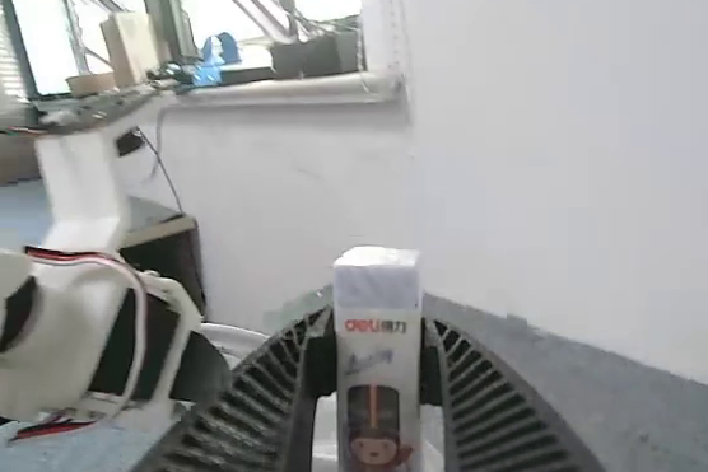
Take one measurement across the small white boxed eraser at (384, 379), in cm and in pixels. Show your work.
Physical size ≈ 1.7 cm
Edges: (336, 379), (419, 379)
Size in the image = 419 − 336 = 83 px
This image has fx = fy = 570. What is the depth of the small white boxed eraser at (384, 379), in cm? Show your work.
Depth = focal length × physical size ÷ size in the image = 570 × 1.7 ÷ 83 = 11.7 cm
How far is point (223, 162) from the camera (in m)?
0.96
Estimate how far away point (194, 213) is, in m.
1.11
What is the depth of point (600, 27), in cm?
44.6
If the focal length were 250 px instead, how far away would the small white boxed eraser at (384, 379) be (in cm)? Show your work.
Depth = focal length × physical size ÷ size in the image = 250 × 1.7 ÷ 83 = 5.1 cm
